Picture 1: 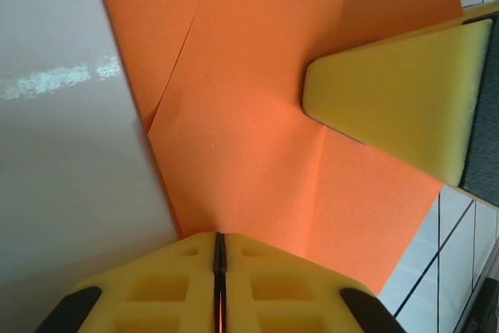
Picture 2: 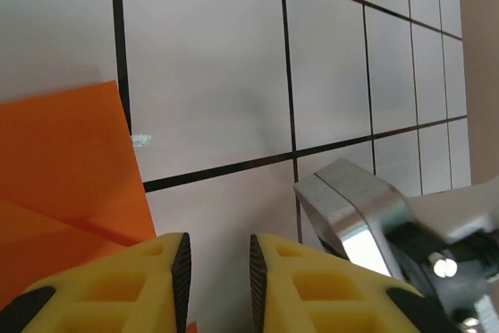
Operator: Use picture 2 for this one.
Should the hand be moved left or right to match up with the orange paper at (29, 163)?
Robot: Left
